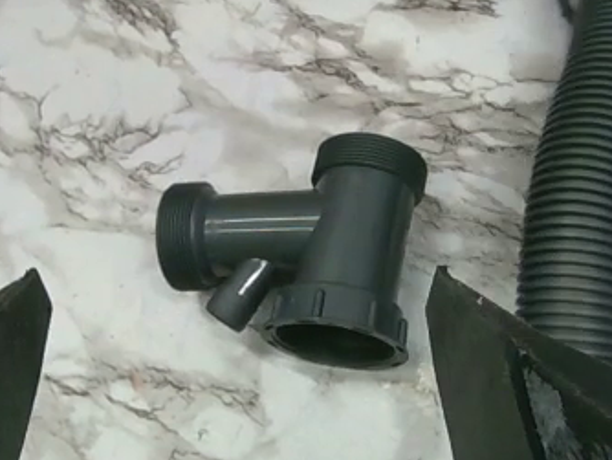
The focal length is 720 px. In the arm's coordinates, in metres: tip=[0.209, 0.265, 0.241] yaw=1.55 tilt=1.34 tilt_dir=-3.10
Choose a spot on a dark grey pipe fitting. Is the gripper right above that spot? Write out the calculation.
Dark grey pipe fitting: at (323, 246)
Spot straight below the gripper: (374, 447)
Offset right in the picture ≈ -0.010 m
Offset up in the picture ≈ 0.083 m
Picture right, in the arm's axes = (cos(yaw), sin(yaw)) = (cos(1.55), sin(1.55)) = (0.021, 1.000)
Picture up, in the arm's axes = (-sin(yaw), cos(yaw)) = (-1.000, 0.021)
Move = offset right × picture right + offset up × picture up = -0.010 × (0.021, 1.000) + 0.083 × (-1.000, 0.021) = (-0.083, -0.008) m
Goal = tip + move = (0.209, 0.265) + (-0.083, -0.008) = (0.126, 0.257) m
Length of the move = √((-0.083)² + (-0.008)²) = 0.083 m
Lined up (within 0.02 m)? 0.083 ≥ 0.02, so no
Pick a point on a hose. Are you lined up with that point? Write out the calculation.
Hose: at (579, 240)
Spot straight below the gripper: (374, 447)
Offset right in the picture ≈ 0.095 m
Offset up in the picture ≈ 0.060 m
Picture right, in the arm's axes = (cos(yaw), sin(yaw)) = (cos(1.55), sin(1.55)) = (0.021, 1.000)
Picture up, in the arm's axes = (-sin(yaw), cos(yaw)) = (-1.000, 0.021)
Move = offset right × picture right + offset up × picture up = 0.095 × (0.021, 1.000) + 0.060 × (-1.000, 0.021) = (-0.058, 0.096) m
Goal = tip + move = (0.209, 0.265) + (-0.058, 0.096) = (0.151, 0.361) m
Length of the move = √((-0.058)² + 0.096²) = 0.112 m
Lined up (within 0.02 m)? 0.112 ≥ 0.02, so no
